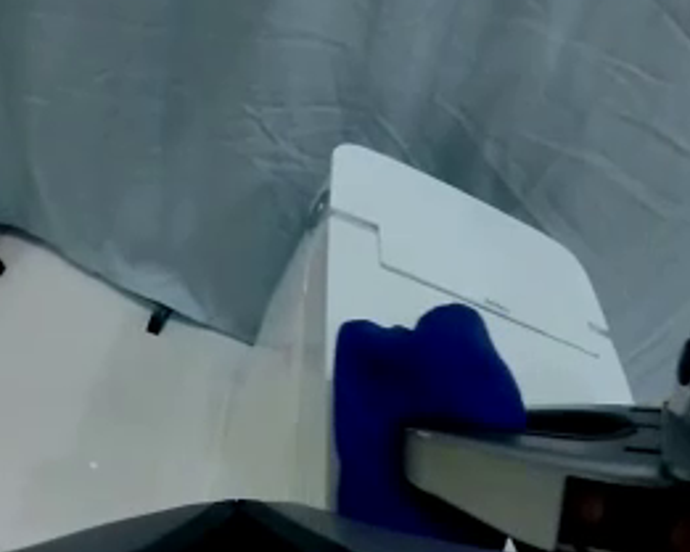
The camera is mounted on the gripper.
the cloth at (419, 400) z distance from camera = 0.162 m.
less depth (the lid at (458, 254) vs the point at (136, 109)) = The lid at (458, 254).
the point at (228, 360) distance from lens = 0.773 m.
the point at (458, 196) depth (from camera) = 0.496 m.
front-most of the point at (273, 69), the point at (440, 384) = The point at (440, 384).
